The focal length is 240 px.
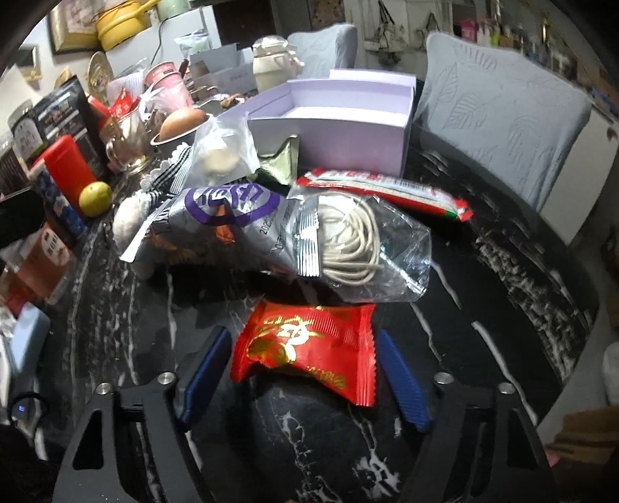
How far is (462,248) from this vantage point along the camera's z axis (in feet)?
0.49

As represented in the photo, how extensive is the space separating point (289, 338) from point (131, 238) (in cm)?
12.9

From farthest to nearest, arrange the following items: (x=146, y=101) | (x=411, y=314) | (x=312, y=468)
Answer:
(x=146, y=101), (x=411, y=314), (x=312, y=468)

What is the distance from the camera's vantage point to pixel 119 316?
15.0 centimetres

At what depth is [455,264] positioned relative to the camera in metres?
0.14

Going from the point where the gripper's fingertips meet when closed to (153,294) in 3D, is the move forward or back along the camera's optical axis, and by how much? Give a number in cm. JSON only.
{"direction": "forward", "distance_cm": 3.1}

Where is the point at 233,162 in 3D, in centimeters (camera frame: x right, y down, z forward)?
(-5.8, -8.2, 17.4)

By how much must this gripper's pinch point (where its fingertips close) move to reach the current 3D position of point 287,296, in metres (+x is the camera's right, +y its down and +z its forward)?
(-0.012, -0.017, 0.016)

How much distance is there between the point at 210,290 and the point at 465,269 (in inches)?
7.03

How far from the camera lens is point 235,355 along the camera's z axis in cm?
10.4

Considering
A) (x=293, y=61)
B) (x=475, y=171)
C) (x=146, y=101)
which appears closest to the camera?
(x=475, y=171)

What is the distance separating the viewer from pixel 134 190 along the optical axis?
0.942ft

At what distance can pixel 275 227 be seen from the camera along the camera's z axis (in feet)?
0.38

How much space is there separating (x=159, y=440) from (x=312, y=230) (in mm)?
115

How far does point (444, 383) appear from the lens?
0.06m

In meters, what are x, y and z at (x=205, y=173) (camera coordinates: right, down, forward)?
(-0.084, -0.077, 0.179)

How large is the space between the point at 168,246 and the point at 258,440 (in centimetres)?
11.9

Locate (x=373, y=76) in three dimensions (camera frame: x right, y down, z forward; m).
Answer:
(0.166, -0.456, 0.428)

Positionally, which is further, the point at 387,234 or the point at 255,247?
the point at 387,234

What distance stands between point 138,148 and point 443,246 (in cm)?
46.7

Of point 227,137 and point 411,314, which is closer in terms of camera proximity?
point 411,314

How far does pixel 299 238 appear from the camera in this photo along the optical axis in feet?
0.40

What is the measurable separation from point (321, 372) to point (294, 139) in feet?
0.64

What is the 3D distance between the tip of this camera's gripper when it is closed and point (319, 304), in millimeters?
18

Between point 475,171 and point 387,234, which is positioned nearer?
point 387,234

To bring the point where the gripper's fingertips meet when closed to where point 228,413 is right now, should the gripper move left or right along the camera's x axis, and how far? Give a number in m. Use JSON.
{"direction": "left", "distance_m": 0.042}

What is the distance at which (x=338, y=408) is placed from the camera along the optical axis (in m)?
0.10
